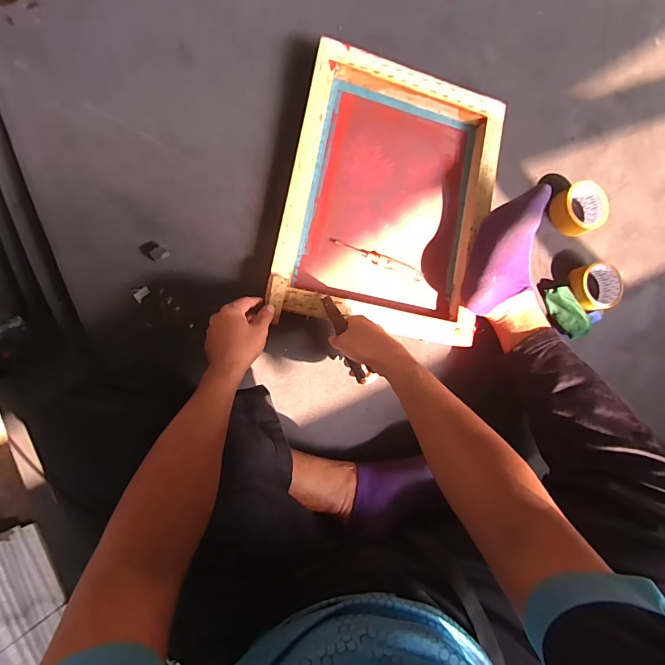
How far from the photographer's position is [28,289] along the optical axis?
599 mm

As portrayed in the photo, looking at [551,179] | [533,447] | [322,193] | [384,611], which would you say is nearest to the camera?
[384,611]

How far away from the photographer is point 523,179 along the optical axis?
75.2 centimetres

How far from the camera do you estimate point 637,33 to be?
0.820 m

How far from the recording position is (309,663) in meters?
0.343

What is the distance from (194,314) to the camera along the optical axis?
2.057ft

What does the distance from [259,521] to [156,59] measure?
74.5cm

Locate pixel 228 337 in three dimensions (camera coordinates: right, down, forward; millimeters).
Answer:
(-138, 7, 516)

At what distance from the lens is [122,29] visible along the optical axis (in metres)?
0.635

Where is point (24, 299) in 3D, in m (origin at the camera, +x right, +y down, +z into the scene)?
(-0.478, -0.051, 0.599)

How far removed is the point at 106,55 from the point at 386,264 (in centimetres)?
57.4

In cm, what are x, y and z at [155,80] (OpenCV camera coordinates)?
(-29.6, -42.0, 64.5)

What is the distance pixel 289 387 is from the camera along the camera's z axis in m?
0.647

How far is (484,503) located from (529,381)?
0.963 feet

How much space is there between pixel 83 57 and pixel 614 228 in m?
1.007

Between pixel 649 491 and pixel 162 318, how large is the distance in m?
0.727

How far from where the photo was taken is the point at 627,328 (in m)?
0.781

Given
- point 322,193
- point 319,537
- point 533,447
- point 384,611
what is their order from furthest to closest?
1. point 322,193
2. point 533,447
3. point 319,537
4. point 384,611

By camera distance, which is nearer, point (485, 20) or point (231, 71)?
point (231, 71)

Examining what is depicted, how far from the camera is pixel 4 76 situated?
593 mm

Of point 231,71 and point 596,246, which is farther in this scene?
point 596,246

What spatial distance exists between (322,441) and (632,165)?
2.755 feet

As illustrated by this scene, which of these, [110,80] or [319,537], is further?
[110,80]
